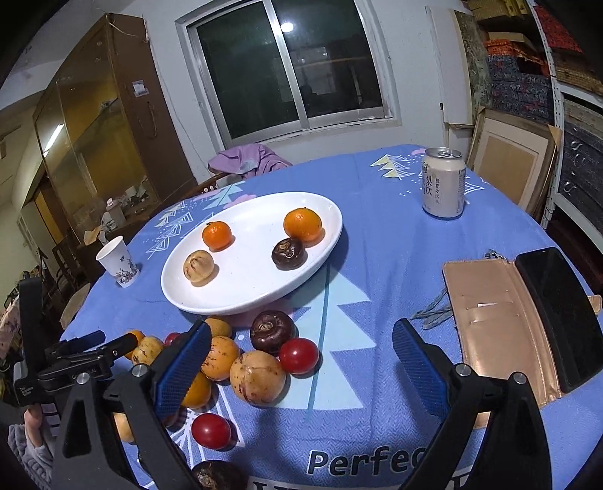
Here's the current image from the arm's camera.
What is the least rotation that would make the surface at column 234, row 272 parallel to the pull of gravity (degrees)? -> 89 degrees
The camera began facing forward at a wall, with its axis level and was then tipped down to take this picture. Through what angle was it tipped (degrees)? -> 34 degrees
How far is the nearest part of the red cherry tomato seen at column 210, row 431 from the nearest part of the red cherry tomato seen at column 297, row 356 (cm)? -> 6 centimetres
